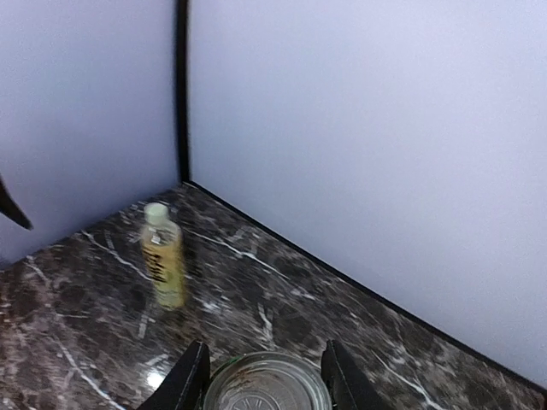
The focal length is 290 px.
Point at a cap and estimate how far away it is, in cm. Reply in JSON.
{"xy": [156, 213], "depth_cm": 39.5}
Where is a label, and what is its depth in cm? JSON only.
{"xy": [164, 260], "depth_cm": 41.9}
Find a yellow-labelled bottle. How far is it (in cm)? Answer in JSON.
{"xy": [162, 234], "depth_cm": 41.1}
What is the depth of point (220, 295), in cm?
54.0
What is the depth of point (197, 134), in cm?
80.3
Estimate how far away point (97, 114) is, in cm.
60.7
